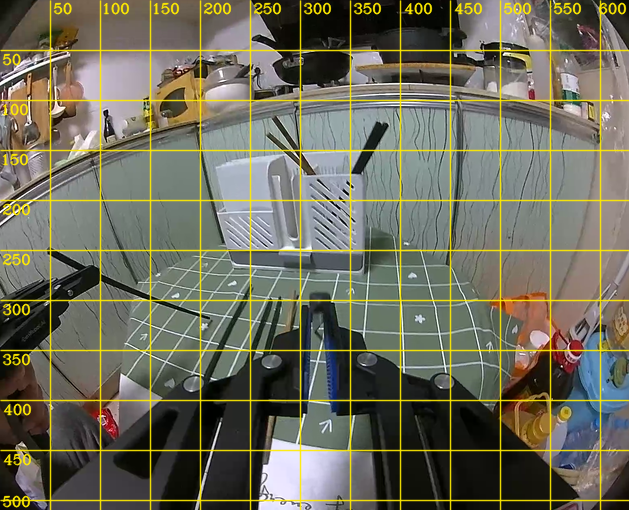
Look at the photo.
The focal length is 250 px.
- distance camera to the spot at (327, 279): 392 millimetres
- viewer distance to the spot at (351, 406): 62 millimetres
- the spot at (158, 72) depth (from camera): 957 millimetres
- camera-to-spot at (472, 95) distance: 407 millimetres
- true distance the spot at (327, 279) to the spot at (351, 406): 329 millimetres
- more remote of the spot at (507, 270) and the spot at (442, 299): The spot at (507, 270)
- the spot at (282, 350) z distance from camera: 85 millimetres
